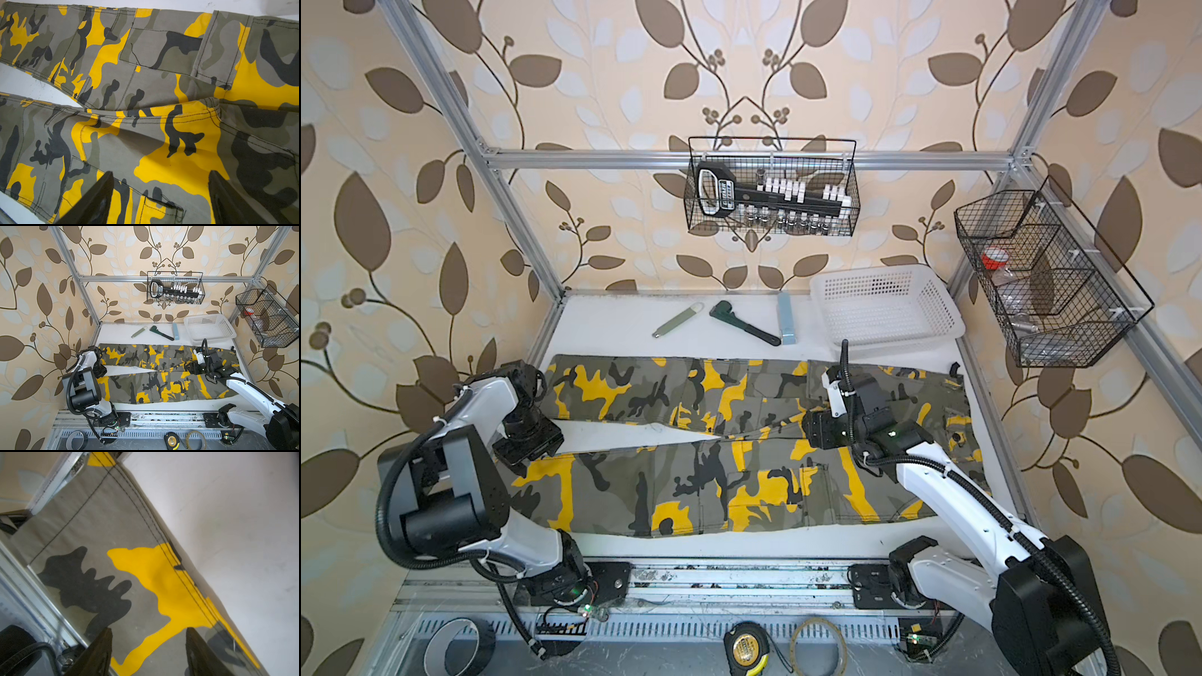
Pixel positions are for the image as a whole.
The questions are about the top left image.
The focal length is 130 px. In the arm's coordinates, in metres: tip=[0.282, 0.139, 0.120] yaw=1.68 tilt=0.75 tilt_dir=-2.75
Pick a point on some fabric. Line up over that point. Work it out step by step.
Fabric: at (151, 71)
Where the gripper would land: (174, 160)
Gap right in the image ≈ -0.040 m
Gap up in the image ≈ 0.135 m
Image right, in the arm's axes = (cos(yaw), sin(yaw)) = (cos(1.68), sin(1.68)) = (-0.109, 0.994)
Image up, in the arm's axes = (-sin(yaw), cos(yaw)) = (-0.994, -0.109)
Move = gap right × image right + gap up × image up = -0.040 × (-0.109, 0.994) + 0.135 × (-0.994, -0.109) = (-0.130, -0.054) m
Target = tip + move = (0.282, 0.139) + (-0.130, -0.054) = (0.152, 0.085) m
Distance to move = √((-0.130)² + (-0.054)²) = 0.141 m
Lined up already (within 0.02 m)? 0.141 ≥ 0.02, so no
